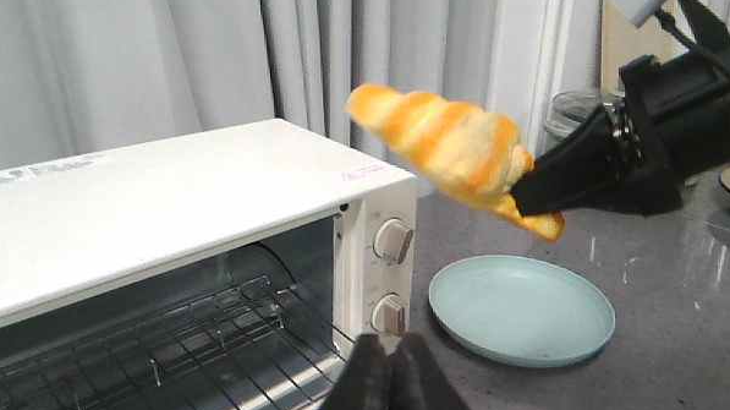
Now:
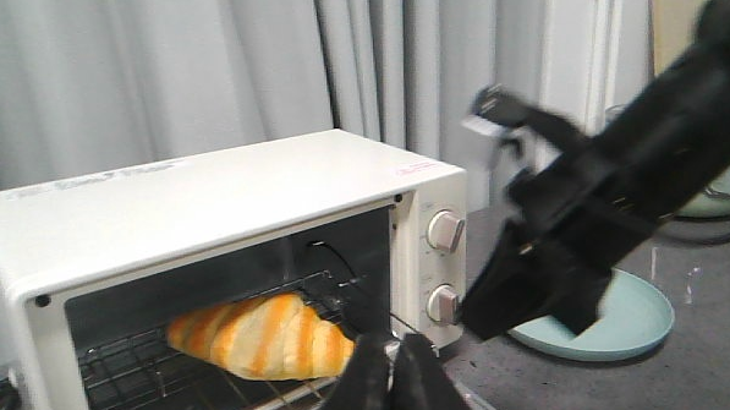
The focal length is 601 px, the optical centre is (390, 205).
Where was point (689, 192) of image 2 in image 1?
moved
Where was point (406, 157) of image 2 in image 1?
[353, 157]
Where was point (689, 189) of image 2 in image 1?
moved
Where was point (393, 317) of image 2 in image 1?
[333, 329]
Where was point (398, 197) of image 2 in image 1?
[344, 206]
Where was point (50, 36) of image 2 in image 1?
out of view
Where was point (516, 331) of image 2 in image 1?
[459, 335]
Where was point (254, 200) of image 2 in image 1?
[183, 212]
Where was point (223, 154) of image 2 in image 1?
[148, 149]
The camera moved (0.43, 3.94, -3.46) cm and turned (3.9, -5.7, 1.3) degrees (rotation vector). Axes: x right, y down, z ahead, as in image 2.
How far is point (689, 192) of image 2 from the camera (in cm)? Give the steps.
Same point in image 1: it moved, so can't triangulate
Estimated depth ~ 30.1 cm
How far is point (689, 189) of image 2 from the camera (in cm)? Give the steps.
Same point in image 1: it moved, so can't triangulate
Estimated depth ~ 30.0 cm
